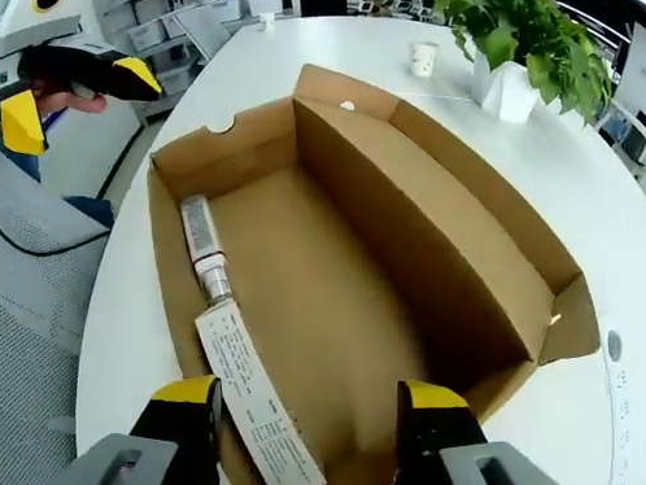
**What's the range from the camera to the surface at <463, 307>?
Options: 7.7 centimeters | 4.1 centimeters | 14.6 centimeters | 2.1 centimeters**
14.6 centimeters

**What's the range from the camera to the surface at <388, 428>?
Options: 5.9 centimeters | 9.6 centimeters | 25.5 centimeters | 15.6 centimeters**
15.6 centimeters

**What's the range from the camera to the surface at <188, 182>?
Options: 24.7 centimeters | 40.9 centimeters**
24.7 centimeters

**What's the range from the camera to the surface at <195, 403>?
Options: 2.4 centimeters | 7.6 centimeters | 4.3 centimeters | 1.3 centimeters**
7.6 centimeters

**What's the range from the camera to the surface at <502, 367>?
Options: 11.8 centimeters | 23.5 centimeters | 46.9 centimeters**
11.8 centimeters

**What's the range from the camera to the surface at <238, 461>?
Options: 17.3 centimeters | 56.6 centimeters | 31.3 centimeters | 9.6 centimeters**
9.6 centimeters

